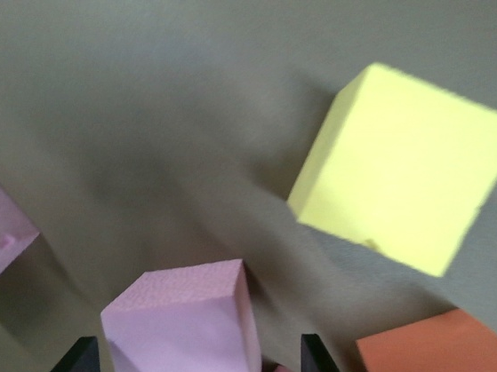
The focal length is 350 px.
side shift to align with the pink block at x=191, y=341 (centimeters; use signs: + is right): -0.2
